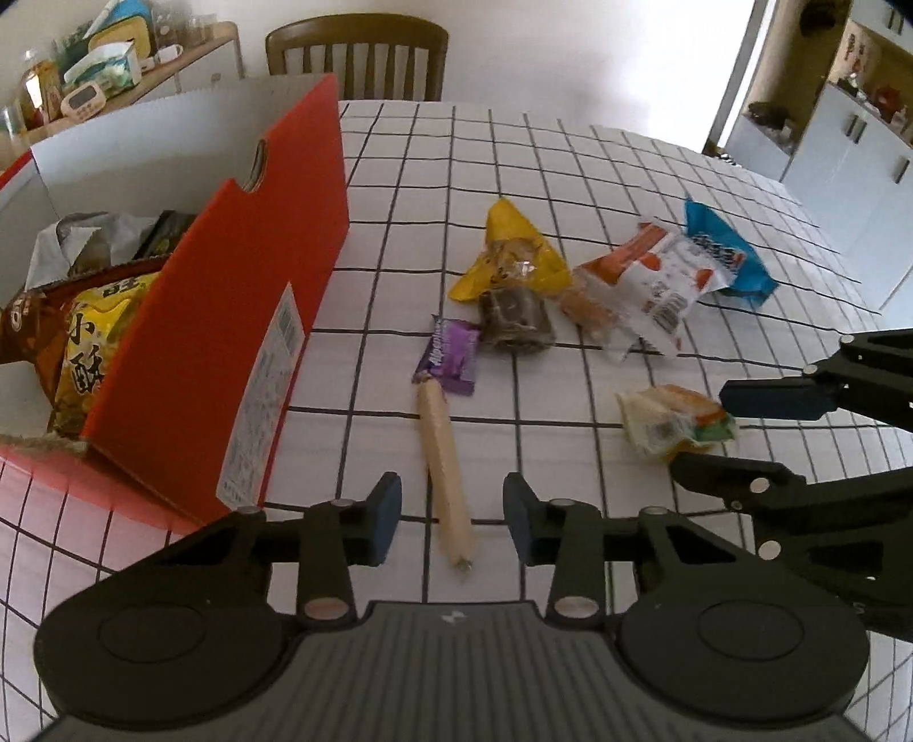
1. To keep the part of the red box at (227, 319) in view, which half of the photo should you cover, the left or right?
Right
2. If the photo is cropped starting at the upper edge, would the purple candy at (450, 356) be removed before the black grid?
No
